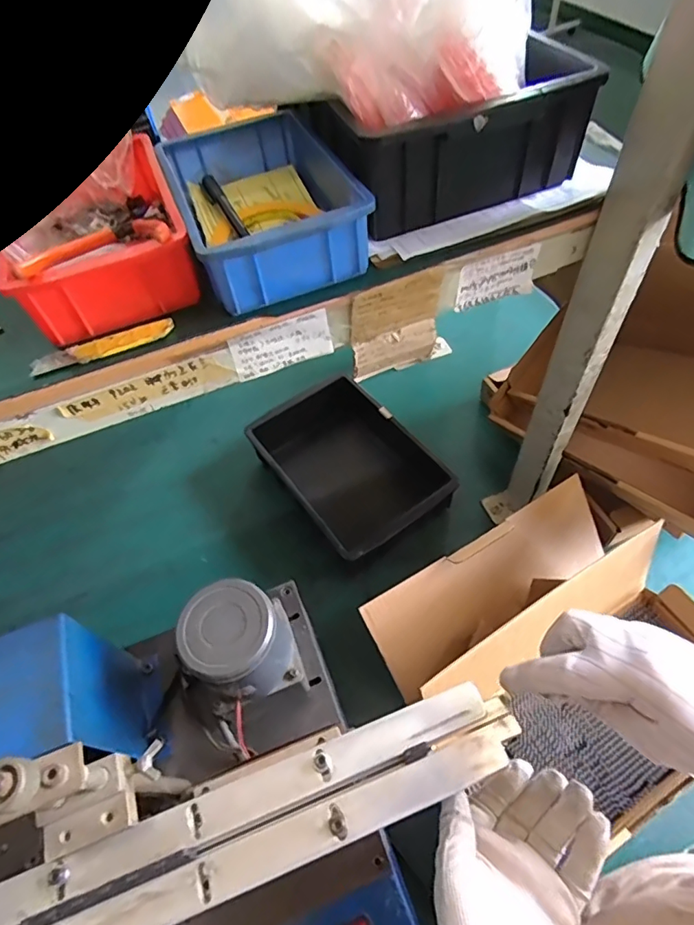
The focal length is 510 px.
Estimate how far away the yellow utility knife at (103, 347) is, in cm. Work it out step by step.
Opposite edges: (30, 370), (174, 326)
True size across the line of sight ~ 11.4 cm
Size in the image = sqrt((174 - 30)**2 + (370 - 326)**2) = 151 px
Depth = focal length * true size / size in the image = 510 * 11.4 / 151 = 38.5 cm
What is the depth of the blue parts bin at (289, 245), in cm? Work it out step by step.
Opposite edges: (194, 252), (370, 193)
True size across the line of sight ~ 15.6 cm
Size in the image = sqrt((370 - 194)**2 + (252 - 193)**2) = 186 px
Depth = focal length * true size / size in the image = 510 * 15.6 / 186 = 42.8 cm
